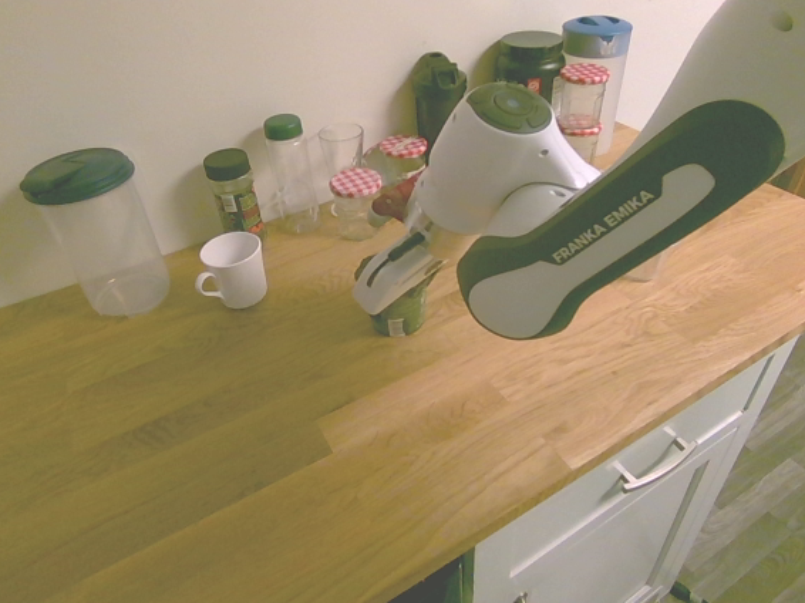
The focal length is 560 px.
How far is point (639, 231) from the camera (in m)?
0.351
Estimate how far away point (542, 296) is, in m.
0.410
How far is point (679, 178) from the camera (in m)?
0.323
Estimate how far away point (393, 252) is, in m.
0.540
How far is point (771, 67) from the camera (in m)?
0.293
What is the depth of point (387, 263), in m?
0.539
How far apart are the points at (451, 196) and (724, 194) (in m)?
0.231
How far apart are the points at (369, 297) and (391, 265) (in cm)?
5.2
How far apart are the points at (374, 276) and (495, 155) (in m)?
0.170
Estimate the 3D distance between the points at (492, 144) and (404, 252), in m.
0.149
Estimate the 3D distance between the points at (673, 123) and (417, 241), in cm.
28.1
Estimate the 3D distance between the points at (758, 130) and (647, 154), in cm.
5.5
